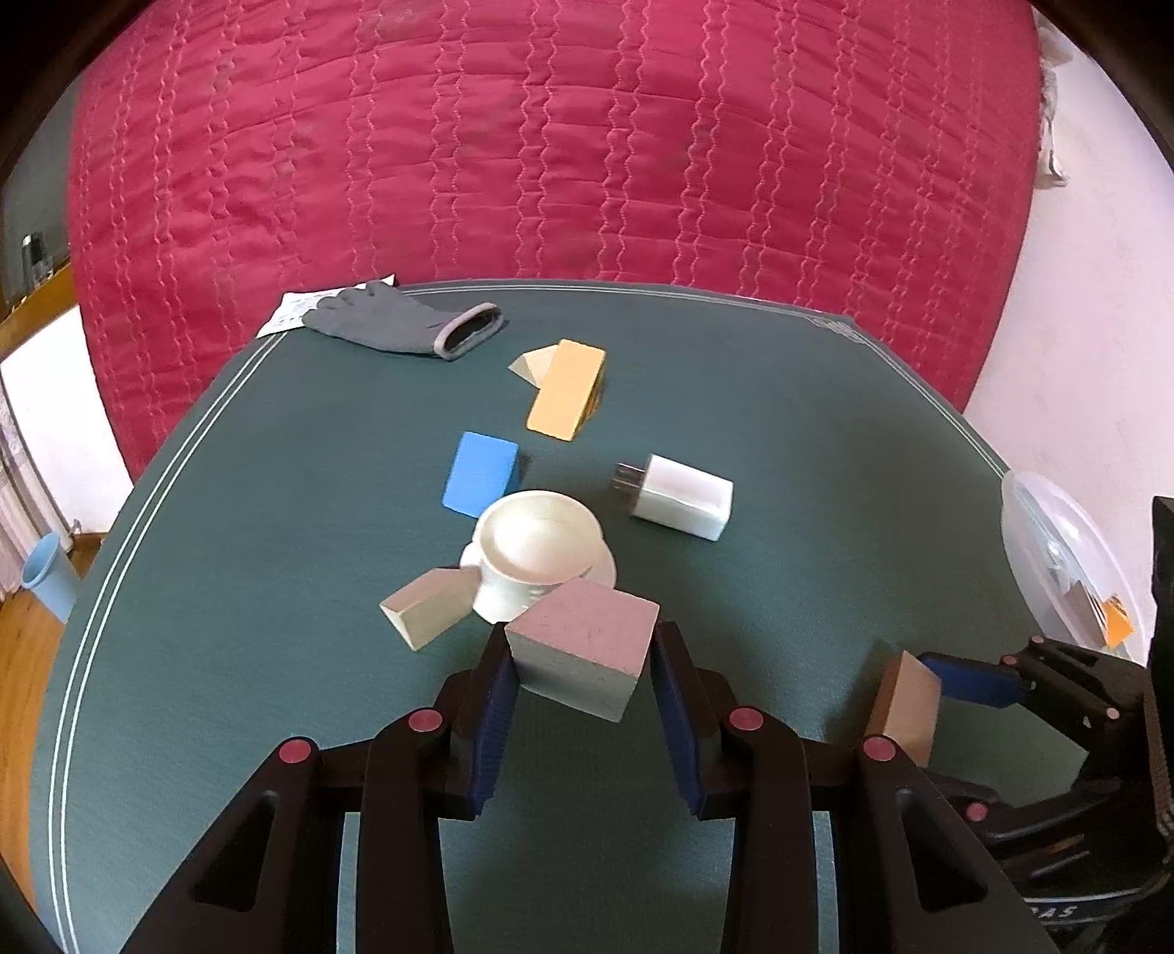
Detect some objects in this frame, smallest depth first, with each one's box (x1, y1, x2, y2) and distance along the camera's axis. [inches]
1. beige wooden block: [506, 578, 659, 722], 3.9 in
2. beige wooden block: [380, 567, 480, 650], 6.1 in
3. white cup: [462, 490, 614, 622], 6.9 in
4. white power adapter: [611, 455, 734, 541], 8.0 in
5. blue block: [442, 432, 520, 518], 8.2 in
6. yellow wooden block: [527, 339, 605, 441], 10.2 in
7. beige wooden block: [509, 344, 558, 388], 11.6 in
8. gray glove: [303, 281, 504, 360], 13.3 in

